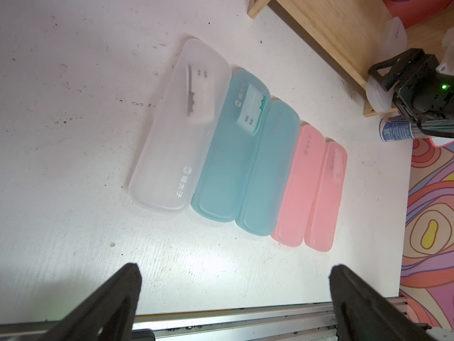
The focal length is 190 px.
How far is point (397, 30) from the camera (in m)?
0.421
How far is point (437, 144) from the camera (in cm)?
63.8
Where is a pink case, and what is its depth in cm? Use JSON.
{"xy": [302, 183], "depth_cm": 37.1}
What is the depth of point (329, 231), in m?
0.415
